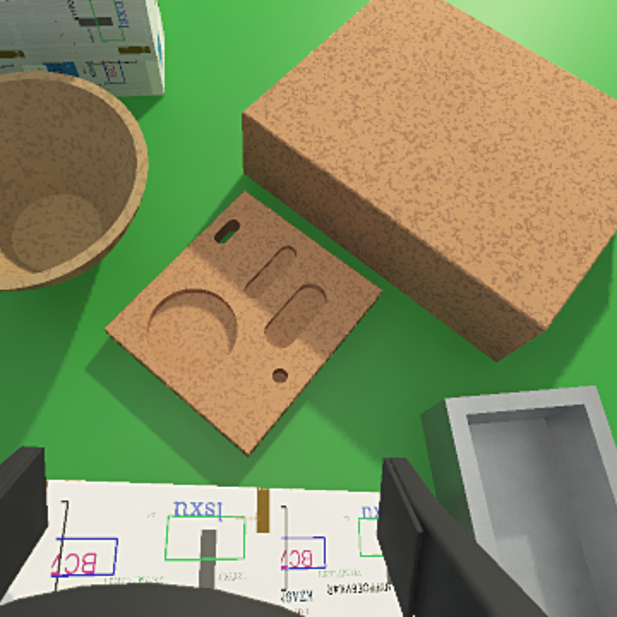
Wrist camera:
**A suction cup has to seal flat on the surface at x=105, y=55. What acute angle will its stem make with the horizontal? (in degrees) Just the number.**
0

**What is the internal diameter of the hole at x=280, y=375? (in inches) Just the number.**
0.3

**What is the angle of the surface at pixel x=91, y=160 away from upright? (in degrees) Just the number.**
31

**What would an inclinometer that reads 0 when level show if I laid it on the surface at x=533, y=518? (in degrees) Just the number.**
0

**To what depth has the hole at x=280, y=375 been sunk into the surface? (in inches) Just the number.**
0.3

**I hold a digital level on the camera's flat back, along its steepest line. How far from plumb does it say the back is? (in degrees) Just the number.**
67

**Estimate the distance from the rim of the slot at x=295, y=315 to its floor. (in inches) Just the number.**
0.2

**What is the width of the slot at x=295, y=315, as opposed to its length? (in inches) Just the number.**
0.6

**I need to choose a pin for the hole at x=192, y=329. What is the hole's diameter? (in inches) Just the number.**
1.7

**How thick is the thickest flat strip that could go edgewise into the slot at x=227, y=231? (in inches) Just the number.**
0.3

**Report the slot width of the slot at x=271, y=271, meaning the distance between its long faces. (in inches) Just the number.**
0.4

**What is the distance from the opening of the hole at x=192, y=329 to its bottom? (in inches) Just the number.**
0.2

